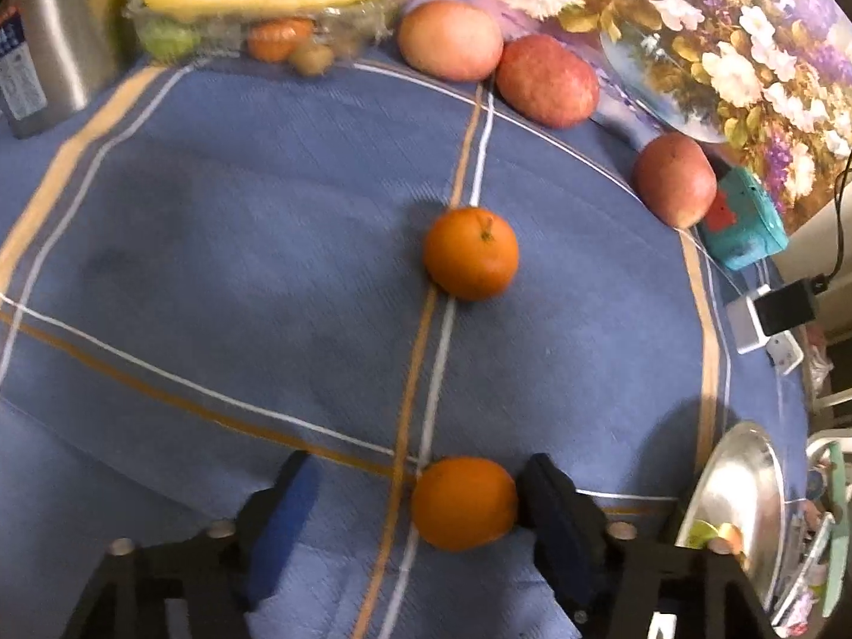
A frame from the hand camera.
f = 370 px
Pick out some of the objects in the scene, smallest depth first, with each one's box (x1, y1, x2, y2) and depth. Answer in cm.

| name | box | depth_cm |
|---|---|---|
| orange fruit | [411, 456, 518, 552] | 10.4 |
| orange fruit | [424, 207, 519, 301] | 13.2 |
| red apple | [496, 35, 600, 128] | 17.9 |
| red apple | [634, 133, 718, 229] | 19.6 |

